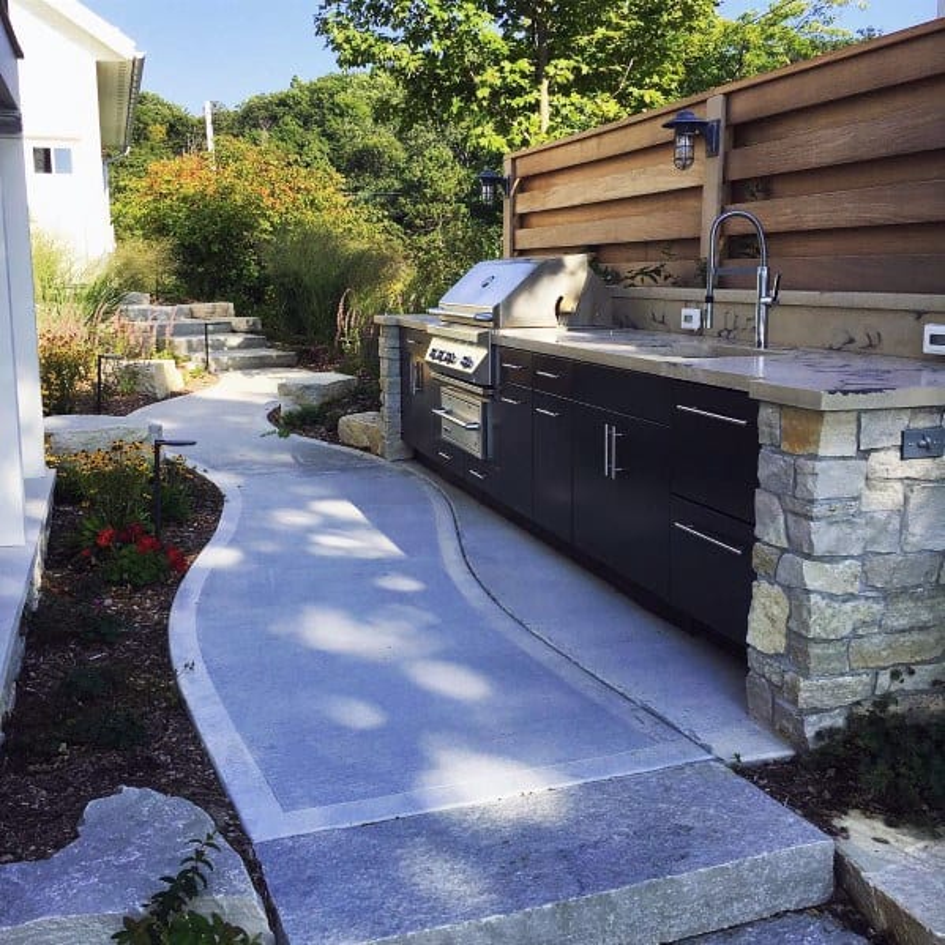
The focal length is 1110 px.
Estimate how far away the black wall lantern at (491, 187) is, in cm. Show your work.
Endpoints: (490, 169), (490, 206)
Physical span ≈ 29.3 cm
Span in the image = 206 - 169 = 37 px
Depth = focal length · physical span / span in the image = 1110 · 29.3 / 37 = 879.0 cm
